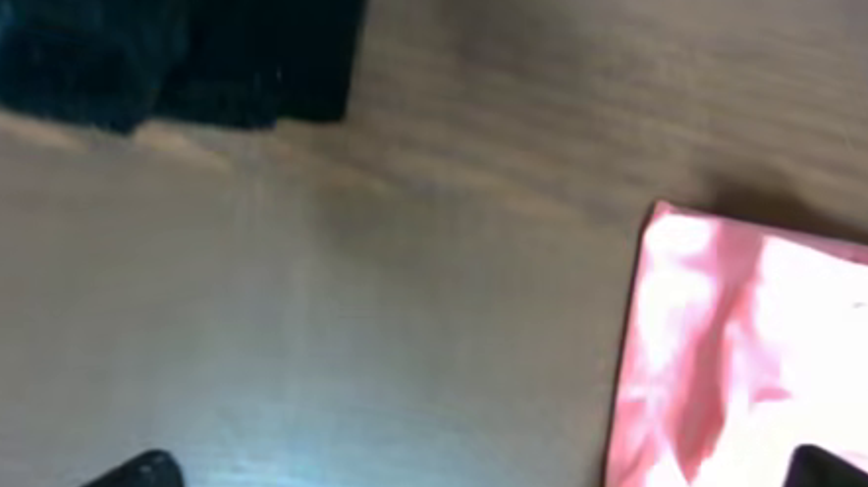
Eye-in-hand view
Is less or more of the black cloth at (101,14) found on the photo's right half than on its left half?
less
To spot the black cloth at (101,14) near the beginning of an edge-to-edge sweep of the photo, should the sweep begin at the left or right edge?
left
